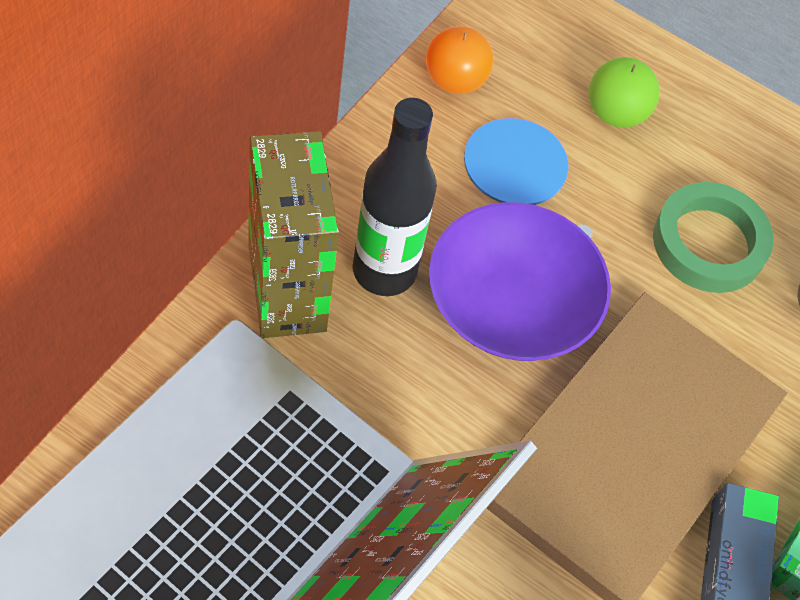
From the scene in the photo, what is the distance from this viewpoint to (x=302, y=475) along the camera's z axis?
3.618ft

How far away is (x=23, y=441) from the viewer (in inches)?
62.89

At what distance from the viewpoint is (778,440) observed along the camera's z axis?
3.872 feet

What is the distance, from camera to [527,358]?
3.761 ft

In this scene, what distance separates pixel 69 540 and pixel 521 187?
532mm

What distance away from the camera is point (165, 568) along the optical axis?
41.42 inches

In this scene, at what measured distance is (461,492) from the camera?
0.966 m

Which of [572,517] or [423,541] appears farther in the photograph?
[572,517]

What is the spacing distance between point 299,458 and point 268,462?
0.085 feet

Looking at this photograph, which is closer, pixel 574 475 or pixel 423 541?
pixel 423 541

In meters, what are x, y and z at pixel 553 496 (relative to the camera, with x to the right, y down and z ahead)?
(0.127, 0.162, 1.104)

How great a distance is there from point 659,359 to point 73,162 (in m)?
0.599

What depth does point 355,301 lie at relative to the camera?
3.954 feet

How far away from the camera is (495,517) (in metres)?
1.116

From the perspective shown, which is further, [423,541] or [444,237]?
[444,237]

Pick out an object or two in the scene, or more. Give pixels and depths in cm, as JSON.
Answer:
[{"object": "bowl", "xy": [520, 281], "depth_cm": 122.9}, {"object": "box", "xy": [635, 450], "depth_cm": 113.3}]

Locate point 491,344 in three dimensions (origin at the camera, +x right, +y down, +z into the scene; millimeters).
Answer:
(81, 39, 1183)

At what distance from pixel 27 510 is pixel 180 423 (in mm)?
140
